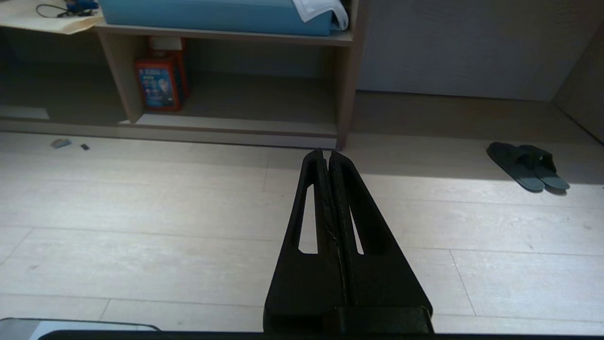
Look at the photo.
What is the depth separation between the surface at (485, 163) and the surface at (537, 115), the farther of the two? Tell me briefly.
By about 0.31 m.
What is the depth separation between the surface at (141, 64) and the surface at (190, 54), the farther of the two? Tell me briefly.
By about 0.35 m.
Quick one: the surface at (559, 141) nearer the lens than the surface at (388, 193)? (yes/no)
No.
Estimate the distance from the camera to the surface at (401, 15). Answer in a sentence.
It's 1.37 m away.
